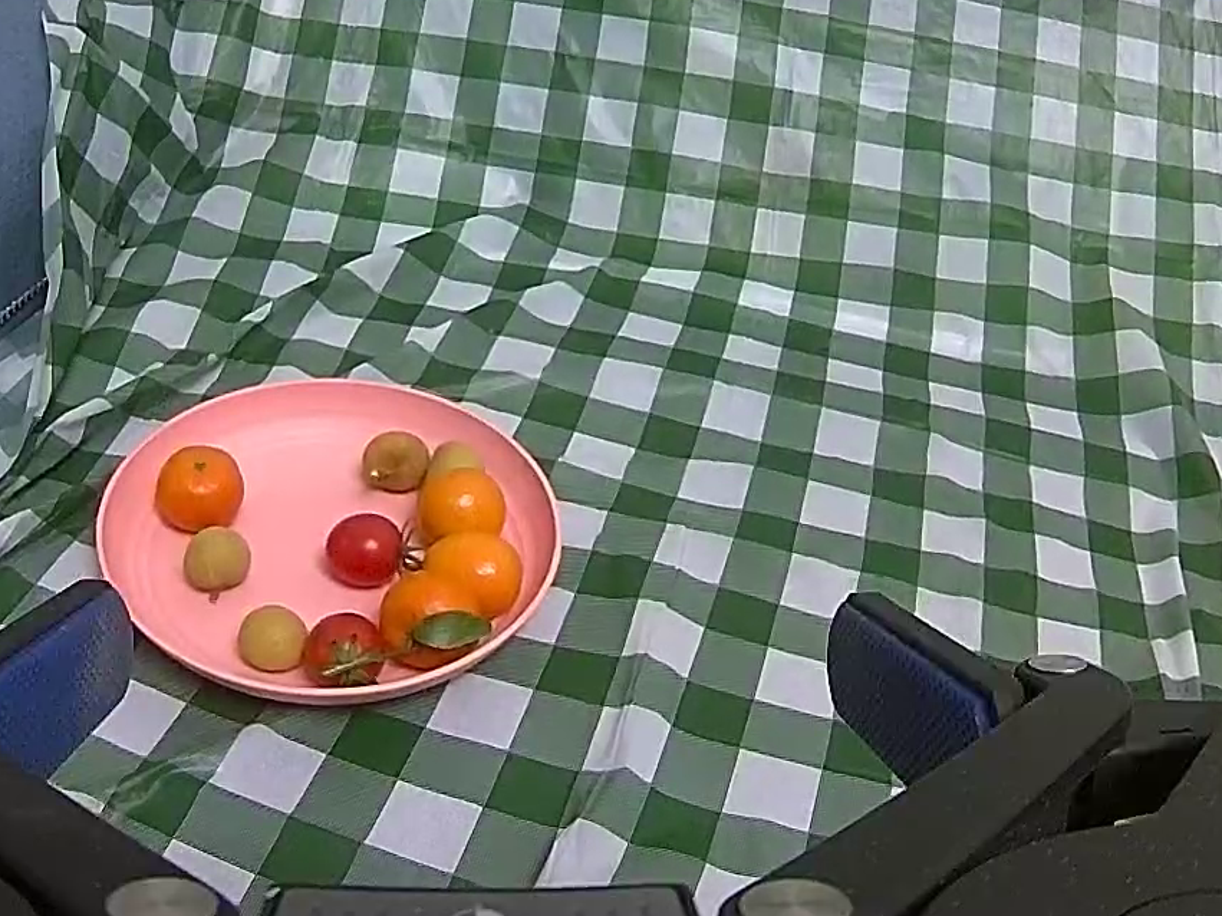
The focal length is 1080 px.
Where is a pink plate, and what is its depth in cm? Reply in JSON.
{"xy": [296, 441], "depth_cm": 51.2}
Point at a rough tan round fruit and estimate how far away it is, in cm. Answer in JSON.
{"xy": [273, 635], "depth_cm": 39.5}
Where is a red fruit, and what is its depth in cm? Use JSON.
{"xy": [368, 544], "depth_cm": 43.5}
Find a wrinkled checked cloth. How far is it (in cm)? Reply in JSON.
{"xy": [1023, 155], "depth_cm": 64.5}
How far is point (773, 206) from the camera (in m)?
0.68
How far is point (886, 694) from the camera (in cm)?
11.1
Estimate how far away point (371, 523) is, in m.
0.44
